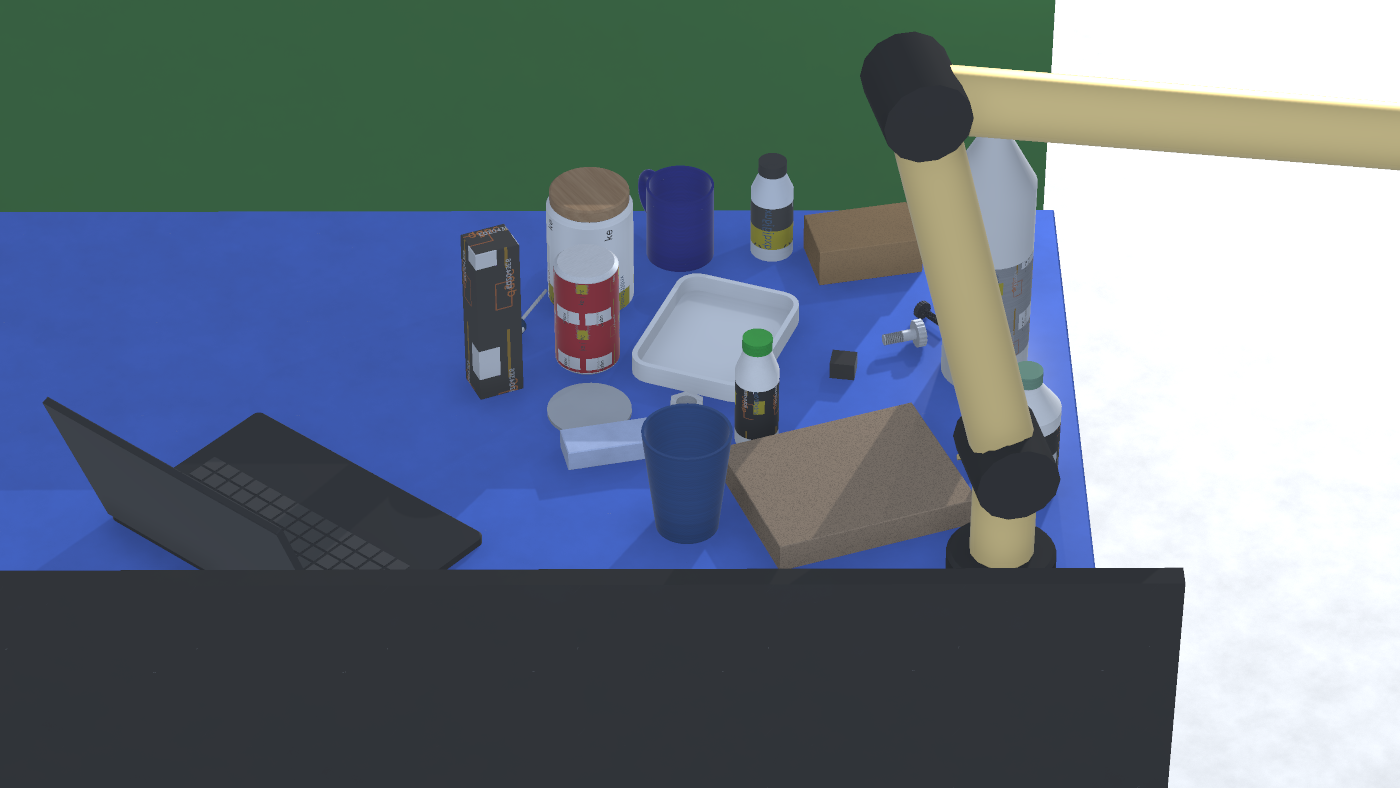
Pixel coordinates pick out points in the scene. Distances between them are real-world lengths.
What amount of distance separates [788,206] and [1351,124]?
2.669ft

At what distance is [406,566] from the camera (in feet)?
13.994

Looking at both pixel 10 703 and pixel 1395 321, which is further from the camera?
pixel 1395 321

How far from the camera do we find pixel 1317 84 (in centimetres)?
639.7

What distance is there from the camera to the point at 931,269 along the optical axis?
157.90 inches

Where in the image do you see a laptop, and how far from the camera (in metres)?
(274, 486), 4.364 metres

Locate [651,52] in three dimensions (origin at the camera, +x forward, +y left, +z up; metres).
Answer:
(4.894, 0.053, 0.376)

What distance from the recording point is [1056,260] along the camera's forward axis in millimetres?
4684

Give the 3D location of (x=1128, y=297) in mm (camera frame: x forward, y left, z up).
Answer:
(5988, -577, 130)

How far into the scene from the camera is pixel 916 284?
15.256 feet

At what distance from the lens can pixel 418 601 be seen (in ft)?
11.845

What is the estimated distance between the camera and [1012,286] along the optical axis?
14.522ft

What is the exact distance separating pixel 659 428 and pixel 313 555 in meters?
0.355

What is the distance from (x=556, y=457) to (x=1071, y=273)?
5.744 ft

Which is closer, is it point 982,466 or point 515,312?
point 982,466

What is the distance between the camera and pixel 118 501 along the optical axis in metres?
4.281

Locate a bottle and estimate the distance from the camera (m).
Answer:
(772, 210), 4.642 m

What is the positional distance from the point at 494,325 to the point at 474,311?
26 mm

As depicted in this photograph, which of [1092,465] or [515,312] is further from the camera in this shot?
[1092,465]
